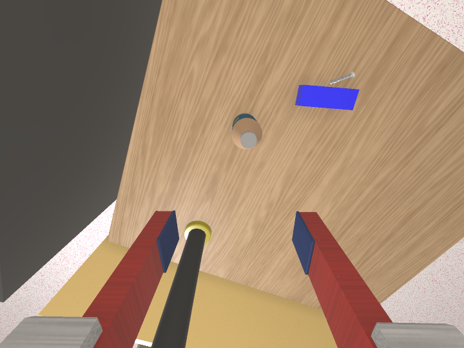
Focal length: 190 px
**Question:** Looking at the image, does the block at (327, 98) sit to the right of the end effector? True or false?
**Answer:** True

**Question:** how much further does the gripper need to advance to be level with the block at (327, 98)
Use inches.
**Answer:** 14.8 inches

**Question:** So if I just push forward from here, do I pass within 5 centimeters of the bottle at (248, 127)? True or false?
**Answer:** True

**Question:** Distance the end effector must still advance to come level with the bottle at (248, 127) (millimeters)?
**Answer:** 276 millimeters

